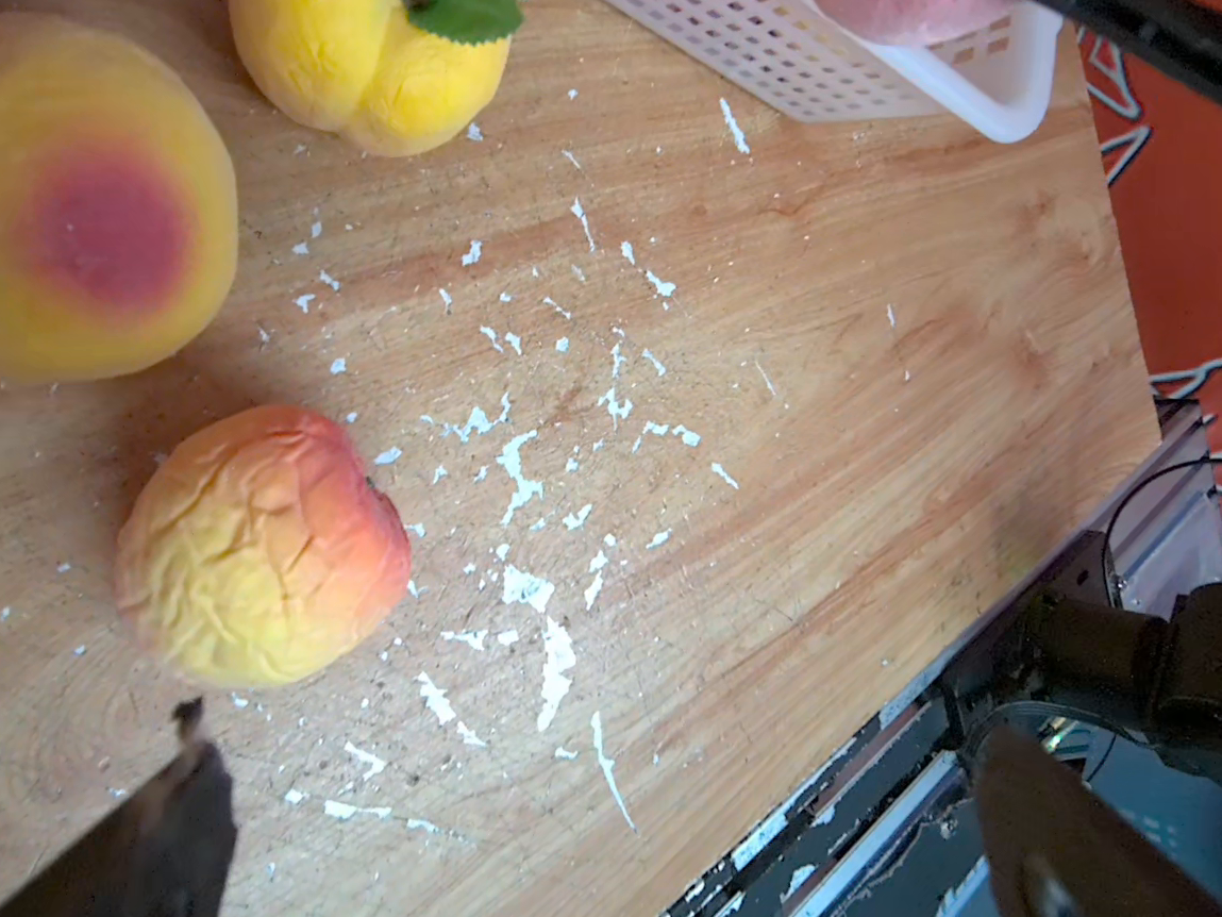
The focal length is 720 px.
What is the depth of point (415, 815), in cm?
24.9
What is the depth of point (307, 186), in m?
0.24
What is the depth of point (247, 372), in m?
0.23
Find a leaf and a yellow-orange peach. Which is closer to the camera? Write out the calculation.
Leaf: pixel (461, 5), depth: about 19.1 cm
Yellow-orange peach: pixel (263, 542), depth: about 17.0 cm
Depths: 17.0 < 19.1
Closer to the camera: yellow-orange peach
